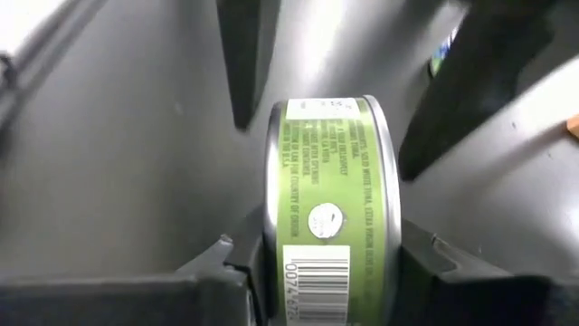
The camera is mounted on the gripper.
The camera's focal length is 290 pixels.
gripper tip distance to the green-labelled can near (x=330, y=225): 4 centimetres.
